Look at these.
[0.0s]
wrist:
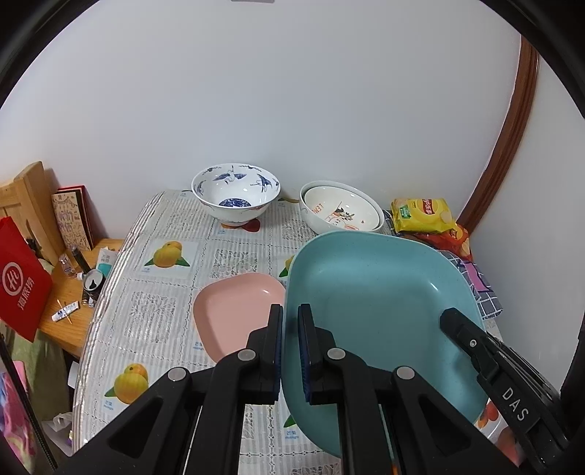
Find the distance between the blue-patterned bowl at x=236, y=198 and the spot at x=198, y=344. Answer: Approximately 33.5 cm.
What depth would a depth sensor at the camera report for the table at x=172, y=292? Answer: The table at x=172, y=292 sits about 32.5 cm away.
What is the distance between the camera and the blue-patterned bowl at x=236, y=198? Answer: It's about 49.7 cm away.
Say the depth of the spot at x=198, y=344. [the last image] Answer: 28.1 cm or so.
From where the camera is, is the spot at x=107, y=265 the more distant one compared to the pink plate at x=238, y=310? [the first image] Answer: yes
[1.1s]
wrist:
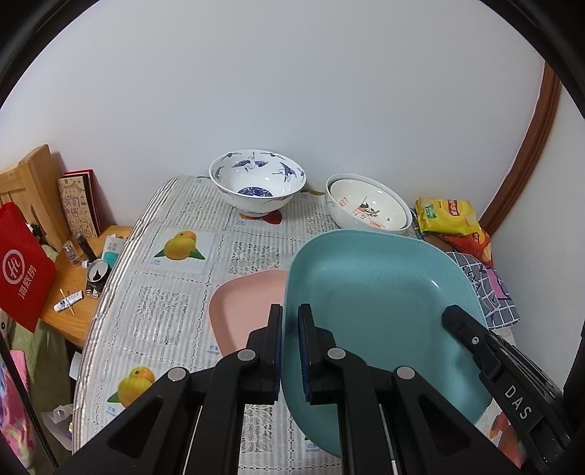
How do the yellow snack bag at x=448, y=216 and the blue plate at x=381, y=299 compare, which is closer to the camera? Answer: Going with the blue plate.
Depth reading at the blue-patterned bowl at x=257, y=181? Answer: 46.9 cm from the camera.
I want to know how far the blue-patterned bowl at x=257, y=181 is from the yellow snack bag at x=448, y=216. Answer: About 46.7 cm, straight-line.
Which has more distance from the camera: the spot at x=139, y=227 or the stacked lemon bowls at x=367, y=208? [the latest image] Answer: My answer is the stacked lemon bowls at x=367, y=208.
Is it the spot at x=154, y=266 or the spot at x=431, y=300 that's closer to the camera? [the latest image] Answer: The spot at x=431, y=300 is closest.
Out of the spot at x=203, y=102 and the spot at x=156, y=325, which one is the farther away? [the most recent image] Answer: The farther one is the spot at x=203, y=102.
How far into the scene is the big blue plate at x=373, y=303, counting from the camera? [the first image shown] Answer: It's about 15.0 cm away.
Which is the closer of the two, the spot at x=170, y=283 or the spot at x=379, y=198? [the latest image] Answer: The spot at x=170, y=283 is nearer the lens.
